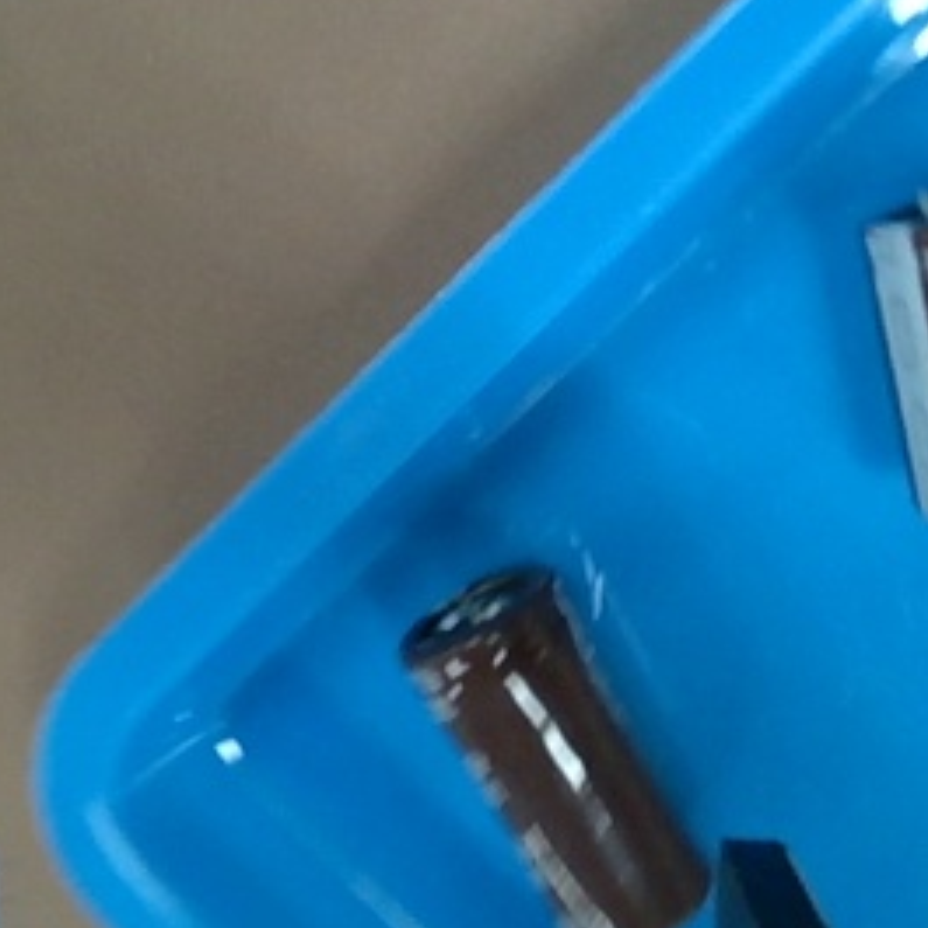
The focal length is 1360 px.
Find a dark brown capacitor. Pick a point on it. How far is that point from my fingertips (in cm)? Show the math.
Where the fingertips would meet: at (353, 923), depth: about 16.4 cm
Dark brown capacitor: at (502, 667), depth: about 21.2 cm
Ahead = object depth - fingertip depth = 21.2 - 16.4 = 4.8 cm
Right of the fingertips: about 2.0 cm
Down from the fingertips: about -2.2 cm
Distance = sqrt(ahead^2 + right^2 + down^2) = sqrt(4.8^2 + 2.0^2 + (-2.2)^2) = 5.6 cm
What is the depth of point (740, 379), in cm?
22.3
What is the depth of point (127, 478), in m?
0.249
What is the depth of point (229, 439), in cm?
24.4
